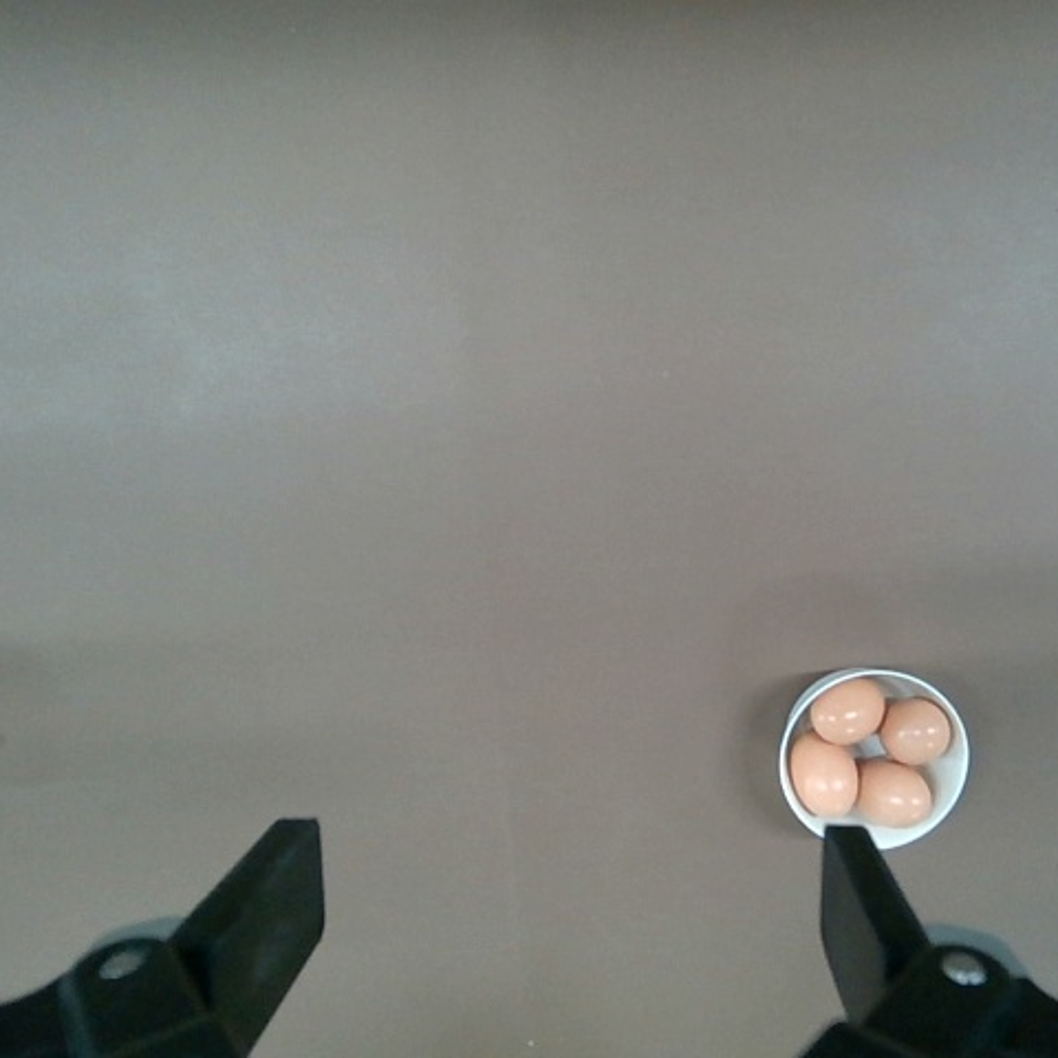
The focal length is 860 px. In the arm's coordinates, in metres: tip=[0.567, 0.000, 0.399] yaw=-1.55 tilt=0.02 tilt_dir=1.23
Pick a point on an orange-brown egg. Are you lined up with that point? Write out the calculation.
Orange-brown egg: pixel (891, 799)
Where the gripper would land: (622, 557)
Error right in the picture ≈ 0.161 m
Error up in the picture ≈ -0.139 m
Picture right, in the arm's axes = (cos(yaw), sin(yaw)) = (cos(-1.55), sin(-1.55)) = (0.021, -1.000)
Picture up, in the arm's axes = (-sin(yaw), cos(yaw)) = (1.000, 0.021)
Move = error right * picture right + error up * picture up = 0.161 * (0.021, -1.000) + (-0.139) * (1.000, 0.021) = (-0.136, -0.164) m
New position = tip + move = (0.567, 0.000) + (-0.136, -0.164) = (0.431, -0.164) m
Length of the move = sqrt((-0.136)^2 + (-0.164)^2) = 0.213 m
Lined up (within 0.02 m)? 0.213 >= 0.02, so no
